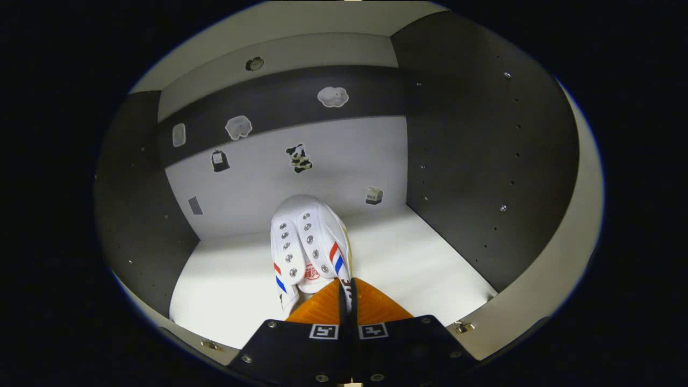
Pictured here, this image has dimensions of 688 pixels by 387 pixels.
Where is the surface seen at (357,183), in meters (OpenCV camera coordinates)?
(0.023, -0.032, 0.320)

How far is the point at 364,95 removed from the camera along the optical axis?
0.244 m

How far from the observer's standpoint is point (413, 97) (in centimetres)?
22.3

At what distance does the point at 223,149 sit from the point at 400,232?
354 millimetres

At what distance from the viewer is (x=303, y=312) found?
8.4cm

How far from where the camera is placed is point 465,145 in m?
0.161

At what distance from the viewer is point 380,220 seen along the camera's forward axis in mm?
322

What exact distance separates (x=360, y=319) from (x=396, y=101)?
0.340 m

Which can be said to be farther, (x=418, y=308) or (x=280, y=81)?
(x=280, y=81)

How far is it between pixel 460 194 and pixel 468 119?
0.111 meters

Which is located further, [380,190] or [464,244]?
[380,190]

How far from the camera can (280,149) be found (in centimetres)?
26.2

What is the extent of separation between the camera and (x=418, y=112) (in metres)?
0.226

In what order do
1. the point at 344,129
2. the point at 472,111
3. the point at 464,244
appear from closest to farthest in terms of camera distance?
1. the point at 472,111
2. the point at 464,244
3. the point at 344,129

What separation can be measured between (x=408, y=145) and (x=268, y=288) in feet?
1.176

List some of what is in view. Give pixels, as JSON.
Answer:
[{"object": "white shoe", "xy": [308, 248]}]

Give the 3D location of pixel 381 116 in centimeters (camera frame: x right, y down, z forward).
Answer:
(6.4, -16.3, 26.6)

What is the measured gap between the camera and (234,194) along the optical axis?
0.277 meters
